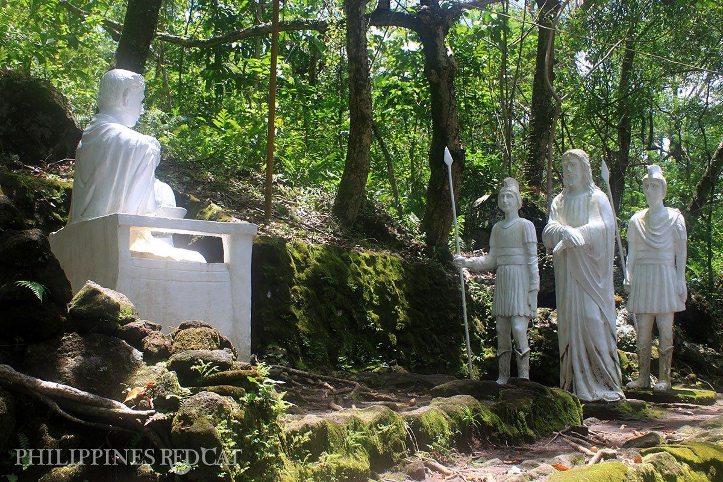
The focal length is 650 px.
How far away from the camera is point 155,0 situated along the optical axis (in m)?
8.52

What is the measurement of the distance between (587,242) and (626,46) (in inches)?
329

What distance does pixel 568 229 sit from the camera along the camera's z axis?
761 centimetres

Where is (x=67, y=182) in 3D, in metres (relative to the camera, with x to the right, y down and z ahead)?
(-3.25, -0.64, 7.20)

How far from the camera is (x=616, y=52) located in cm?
1448

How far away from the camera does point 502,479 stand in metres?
4.01

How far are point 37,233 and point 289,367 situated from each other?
3354mm

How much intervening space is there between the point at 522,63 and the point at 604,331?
11.1 m

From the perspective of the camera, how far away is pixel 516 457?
4844mm

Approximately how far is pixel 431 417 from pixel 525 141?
1134cm

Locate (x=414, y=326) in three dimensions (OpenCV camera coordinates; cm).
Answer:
(74, 120, 909)

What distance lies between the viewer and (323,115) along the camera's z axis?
41.6 ft

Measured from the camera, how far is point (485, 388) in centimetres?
591

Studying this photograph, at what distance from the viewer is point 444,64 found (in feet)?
33.4

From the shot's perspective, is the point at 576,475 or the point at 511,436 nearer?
the point at 576,475

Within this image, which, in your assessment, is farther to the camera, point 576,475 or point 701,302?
point 701,302

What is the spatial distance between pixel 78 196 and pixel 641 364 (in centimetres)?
742

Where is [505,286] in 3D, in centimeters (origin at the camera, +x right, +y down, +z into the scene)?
(171, 54, 776)

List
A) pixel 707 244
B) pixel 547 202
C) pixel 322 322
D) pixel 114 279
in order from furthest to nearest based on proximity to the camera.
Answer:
pixel 707 244 > pixel 547 202 > pixel 322 322 > pixel 114 279

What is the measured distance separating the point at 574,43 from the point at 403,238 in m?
6.63

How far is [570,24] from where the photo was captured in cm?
1380

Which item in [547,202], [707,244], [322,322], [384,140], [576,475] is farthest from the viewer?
[707,244]

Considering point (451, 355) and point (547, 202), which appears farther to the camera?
point (547, 202)
